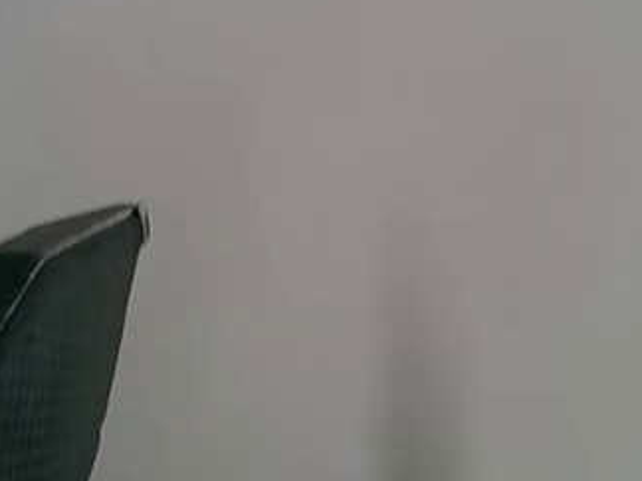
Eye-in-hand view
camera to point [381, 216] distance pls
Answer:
0.194 metres
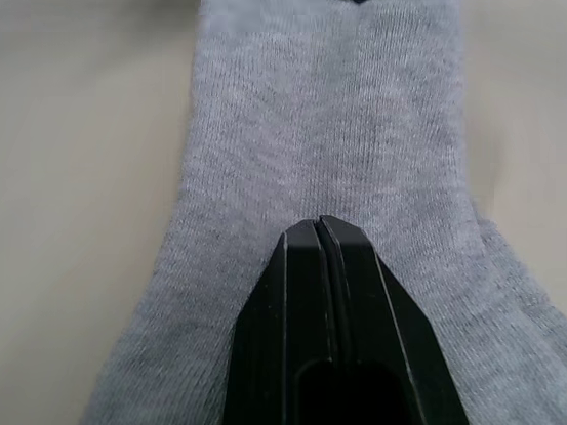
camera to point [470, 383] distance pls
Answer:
0.075 metres
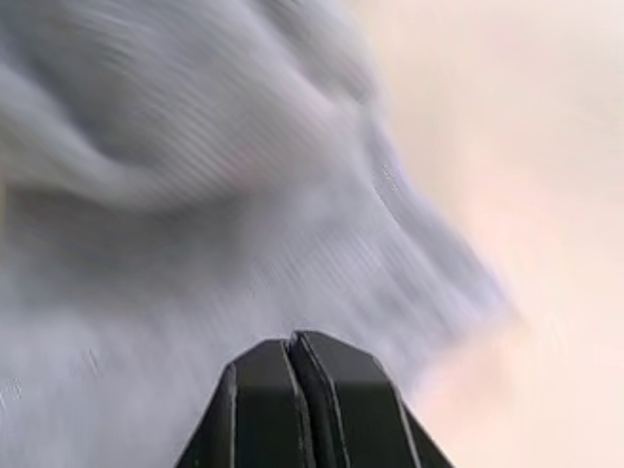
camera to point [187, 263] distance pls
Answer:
0.128 metres
